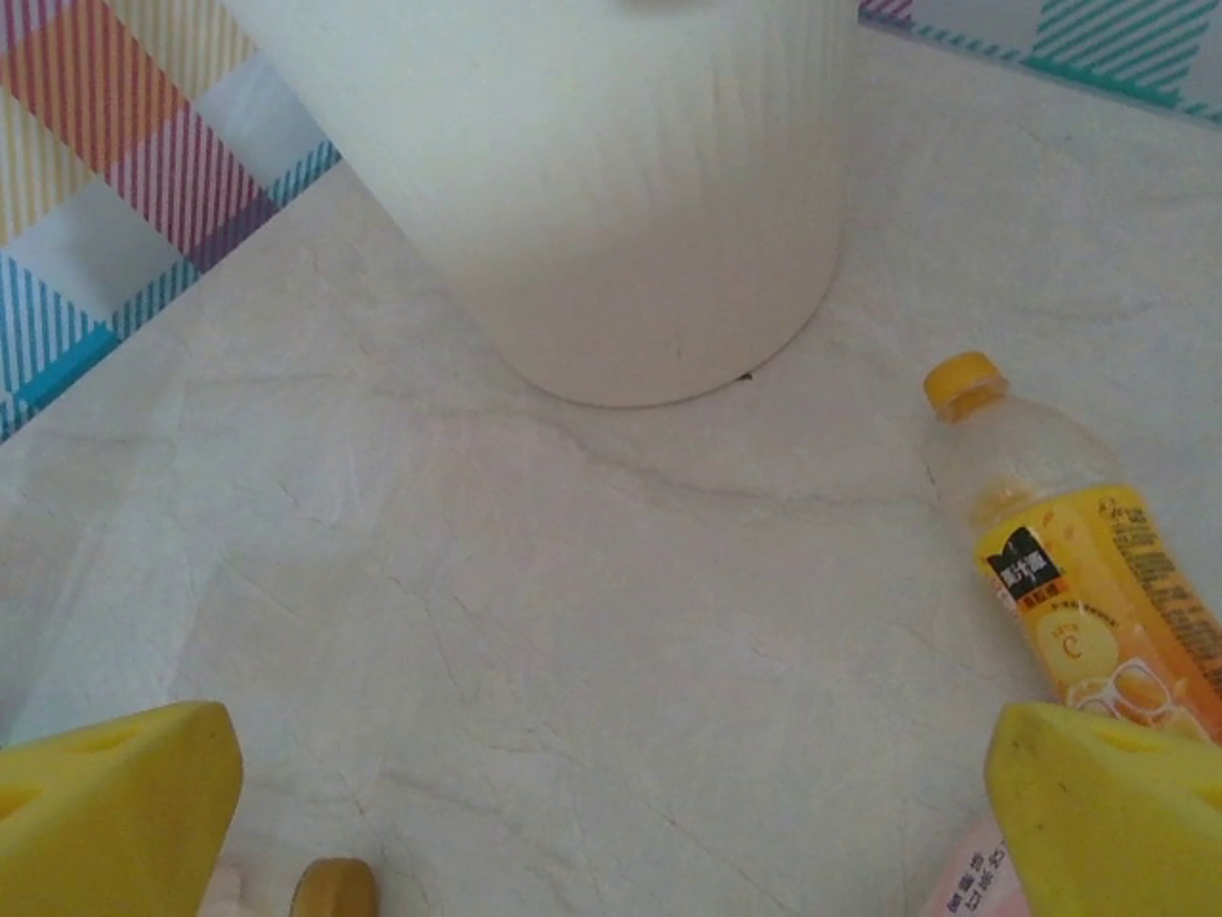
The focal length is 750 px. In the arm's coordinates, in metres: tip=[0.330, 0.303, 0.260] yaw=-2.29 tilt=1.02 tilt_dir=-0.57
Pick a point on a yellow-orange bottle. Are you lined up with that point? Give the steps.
Yellow-orange bottle: at (1127, 640)
Going straight down, the gripper lands at: (761, 857)
Error right in the image: about 0.131 m
Error up in the image: about 0.057 m
Image right, in the arm's axes = (cos(yaw), sin(yaw)) = (cos(-2.29), sin(-2.29)) = (-0.659, -0.752)
Image up, in the arm's axes = (-sin(yaw), cos(yaw)) = (0.752, -0.659)
Move = error right * image right + error up * image up = 0.131 * (-0.659, -0.752) + 0.057 * (0.752, -0.659) = (-0.043, -0.136) m
New position = tip + move = (0.330, 0.303) + (-0.043, -0.136) = (0.287, 0.167) m
Distance to move = sqrt((-0.043)^2 + (-0.136)^2) = 0.143 m
Lined up (within 0.02 m)? 0.143 >= 0.02, so no
